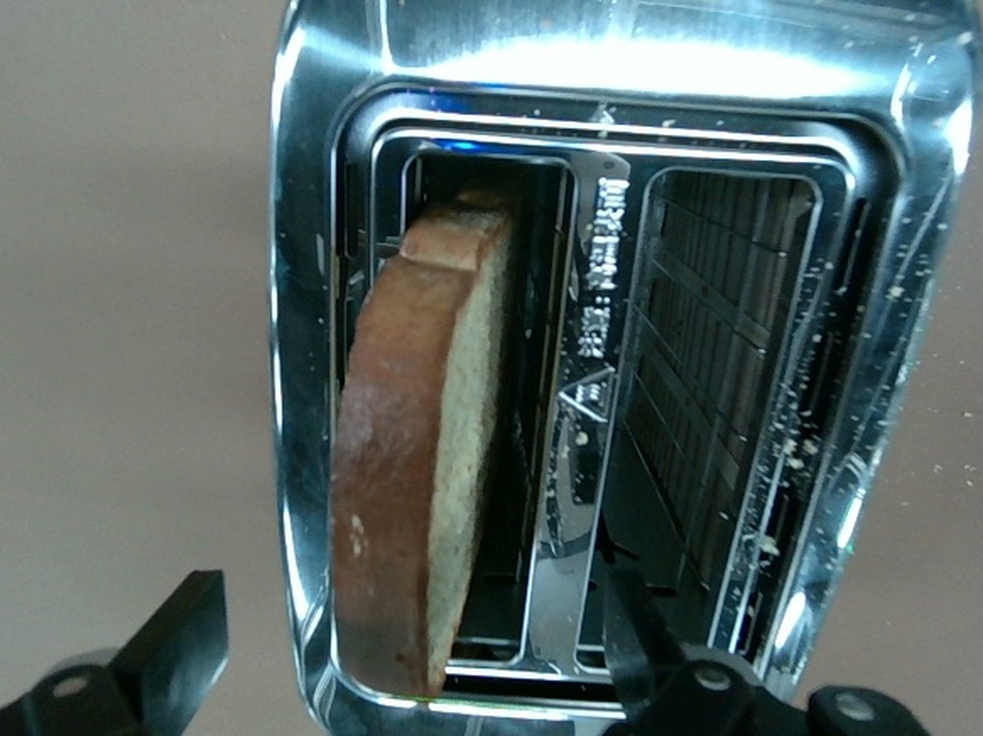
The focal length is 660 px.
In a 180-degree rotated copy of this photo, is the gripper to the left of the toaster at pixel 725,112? No
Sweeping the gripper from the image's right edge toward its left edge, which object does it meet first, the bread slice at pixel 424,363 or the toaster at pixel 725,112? The toaster
